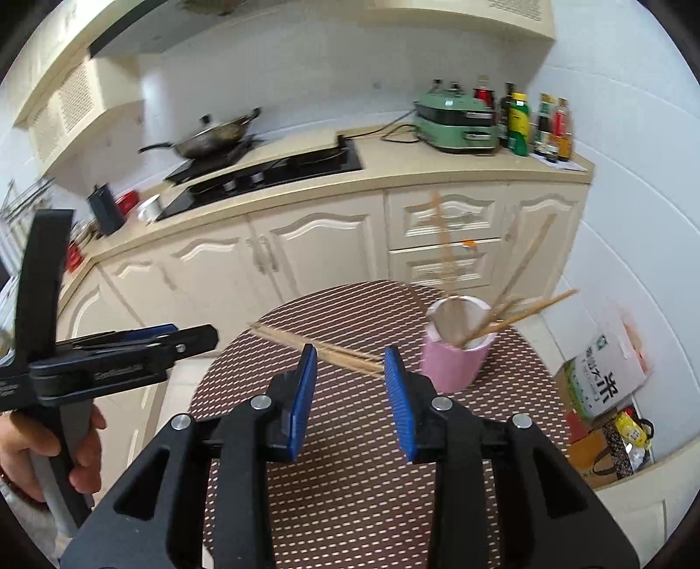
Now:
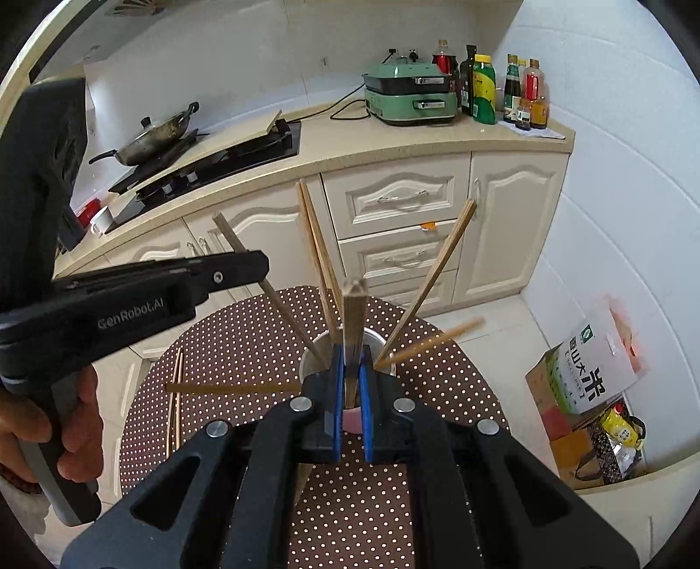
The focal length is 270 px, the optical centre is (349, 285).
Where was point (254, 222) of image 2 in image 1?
[316, 226]
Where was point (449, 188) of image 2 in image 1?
[490, 211]
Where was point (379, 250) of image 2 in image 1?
[425, 262]
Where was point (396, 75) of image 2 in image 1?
[449, 107]
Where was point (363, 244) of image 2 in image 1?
[411, 255]
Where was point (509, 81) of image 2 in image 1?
[541, 118]
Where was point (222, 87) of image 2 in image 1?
[278, 98]
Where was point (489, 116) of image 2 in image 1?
[523, 148]
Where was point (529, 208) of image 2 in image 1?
[553, 232]
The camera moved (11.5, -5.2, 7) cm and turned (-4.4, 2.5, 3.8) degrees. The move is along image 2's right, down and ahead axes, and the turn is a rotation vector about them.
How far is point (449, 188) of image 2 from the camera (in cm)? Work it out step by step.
Match in image 1: (490, 211)
Lens distortion: too large to triangulate
Depth ≈ 67.3 cm
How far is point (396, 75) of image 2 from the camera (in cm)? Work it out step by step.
Match in image 1: (449, 107)
Lens distortion: too large to triangulate
Depth ≈ 56.0 cm
